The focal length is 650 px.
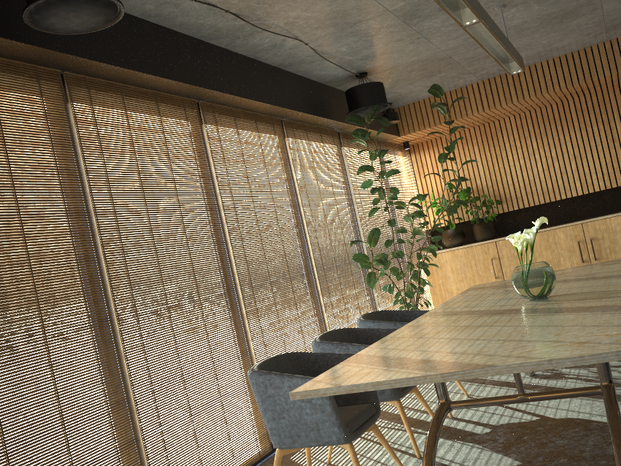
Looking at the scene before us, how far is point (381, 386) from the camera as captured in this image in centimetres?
282

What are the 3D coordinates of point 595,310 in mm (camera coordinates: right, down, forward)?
(1517, 413, 3377)

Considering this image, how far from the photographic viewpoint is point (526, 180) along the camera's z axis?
991 cm

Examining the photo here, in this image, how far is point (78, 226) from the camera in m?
4.13

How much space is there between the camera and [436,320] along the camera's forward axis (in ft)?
14.6

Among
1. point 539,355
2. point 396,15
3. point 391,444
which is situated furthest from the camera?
point 396,15

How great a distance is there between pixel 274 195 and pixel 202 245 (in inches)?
54.9

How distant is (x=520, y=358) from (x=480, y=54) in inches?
228

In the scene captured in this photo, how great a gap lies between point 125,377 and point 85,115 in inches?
69.1

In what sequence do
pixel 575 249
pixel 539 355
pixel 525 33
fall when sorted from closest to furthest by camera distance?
pixel 539 355
pixel 525 33
pixel 575 249

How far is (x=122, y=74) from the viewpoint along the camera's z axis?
4571mm

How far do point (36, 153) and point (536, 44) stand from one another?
6.03 metres

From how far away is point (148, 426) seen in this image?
14.0 ft

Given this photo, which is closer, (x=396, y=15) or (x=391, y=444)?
(x=391, y=444)

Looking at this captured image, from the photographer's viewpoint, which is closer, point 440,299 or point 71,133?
point 71,133

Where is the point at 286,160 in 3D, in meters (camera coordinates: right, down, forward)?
(-0.25, -0.76, 6.81)

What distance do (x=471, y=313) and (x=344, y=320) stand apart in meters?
2.95

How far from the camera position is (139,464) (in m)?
4.12

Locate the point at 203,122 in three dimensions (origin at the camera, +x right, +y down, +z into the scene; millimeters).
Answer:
(-911, -946, 5606)

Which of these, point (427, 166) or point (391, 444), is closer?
point (391, 444)

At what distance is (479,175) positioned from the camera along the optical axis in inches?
405

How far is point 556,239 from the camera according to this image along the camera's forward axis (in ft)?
30.2

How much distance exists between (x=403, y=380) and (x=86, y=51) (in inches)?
115
